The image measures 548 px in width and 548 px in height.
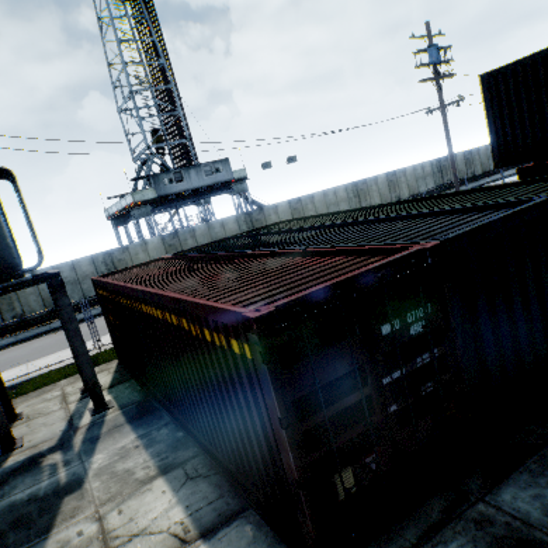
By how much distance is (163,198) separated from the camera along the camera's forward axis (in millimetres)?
36920

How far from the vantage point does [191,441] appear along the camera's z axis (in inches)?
334

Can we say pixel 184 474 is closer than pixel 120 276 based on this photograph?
Yes

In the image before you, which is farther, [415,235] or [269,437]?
[415,235]

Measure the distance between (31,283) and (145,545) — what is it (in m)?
6.98

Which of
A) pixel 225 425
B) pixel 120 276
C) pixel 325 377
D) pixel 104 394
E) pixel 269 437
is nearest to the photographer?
pixel 325 377

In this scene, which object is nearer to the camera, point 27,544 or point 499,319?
point 499,319

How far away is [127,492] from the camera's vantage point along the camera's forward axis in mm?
7348

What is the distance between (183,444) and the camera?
333 inches

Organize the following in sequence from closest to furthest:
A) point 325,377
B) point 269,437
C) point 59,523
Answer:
point 325,377 < point 269,437 < point 59,523

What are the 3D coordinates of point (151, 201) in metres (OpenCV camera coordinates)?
(-9.64, -5.63, 35.12)

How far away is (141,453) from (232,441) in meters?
3.09

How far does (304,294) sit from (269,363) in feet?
2.58

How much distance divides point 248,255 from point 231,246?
418 cm

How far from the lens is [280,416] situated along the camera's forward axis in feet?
14.5

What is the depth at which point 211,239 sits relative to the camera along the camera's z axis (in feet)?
111

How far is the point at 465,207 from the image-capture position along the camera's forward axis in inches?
311

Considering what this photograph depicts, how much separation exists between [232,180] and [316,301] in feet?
119

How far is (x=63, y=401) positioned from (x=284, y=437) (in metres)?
10.5

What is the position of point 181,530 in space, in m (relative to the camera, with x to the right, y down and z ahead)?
(-1.27, 3.53, 6.10)

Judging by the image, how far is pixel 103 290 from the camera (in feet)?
44.0

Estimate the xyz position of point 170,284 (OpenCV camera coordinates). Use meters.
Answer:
(-2.05, 0.22, 8.88)

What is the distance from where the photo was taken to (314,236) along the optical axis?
10.7m
